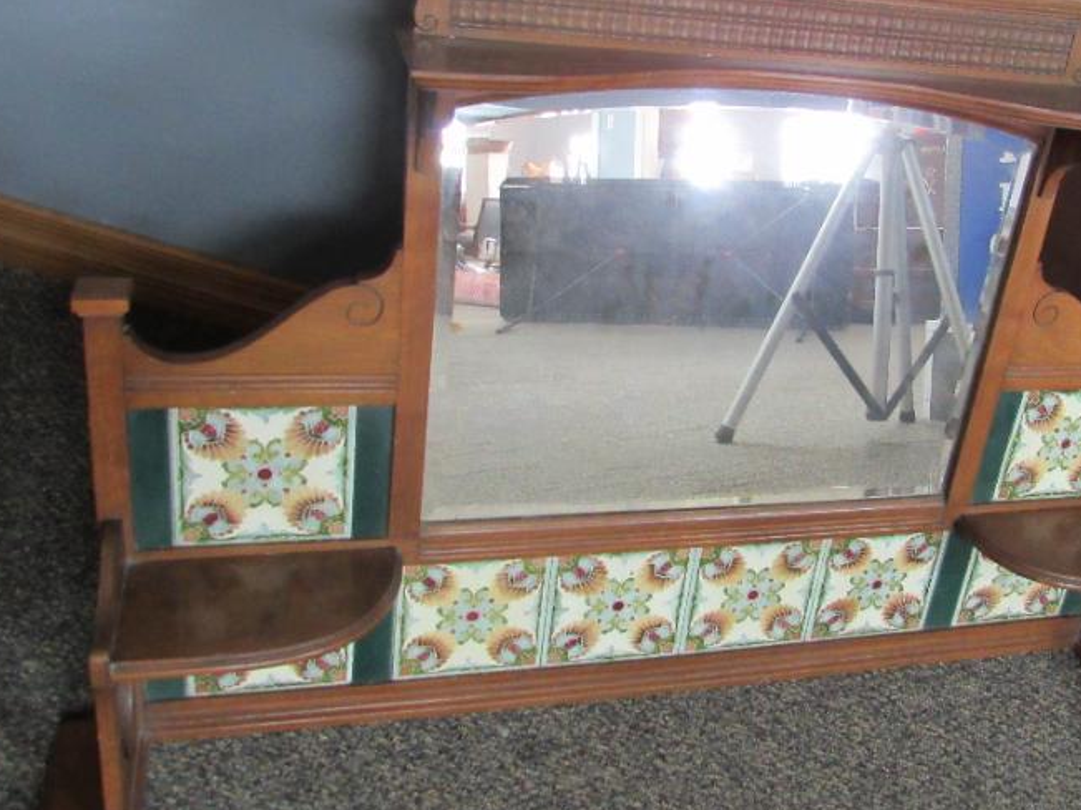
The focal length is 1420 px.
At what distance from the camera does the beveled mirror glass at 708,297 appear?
approx. 1.494 meters
